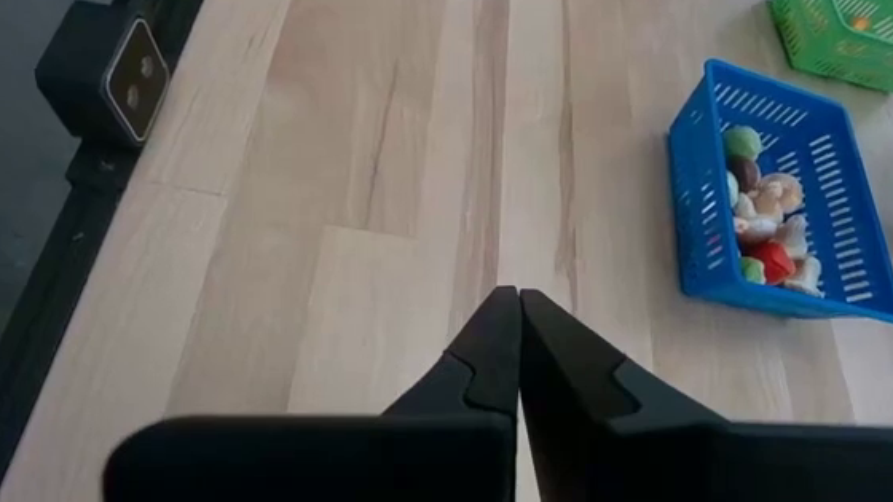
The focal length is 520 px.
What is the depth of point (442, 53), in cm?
33.1
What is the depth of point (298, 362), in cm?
23.2
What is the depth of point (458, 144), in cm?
30.6
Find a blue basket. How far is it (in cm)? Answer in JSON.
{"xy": [798, 120], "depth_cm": 35.5}
